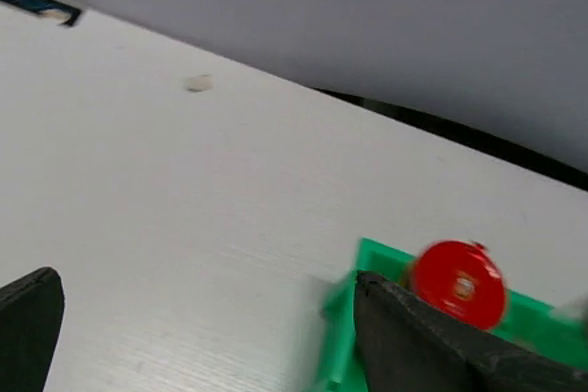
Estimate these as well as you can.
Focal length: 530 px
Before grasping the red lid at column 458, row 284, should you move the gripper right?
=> yes
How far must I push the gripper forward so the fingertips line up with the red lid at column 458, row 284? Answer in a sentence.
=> The approach depth from the fingertips to the red lid at column 458, row 284 is about 4.3 inches.
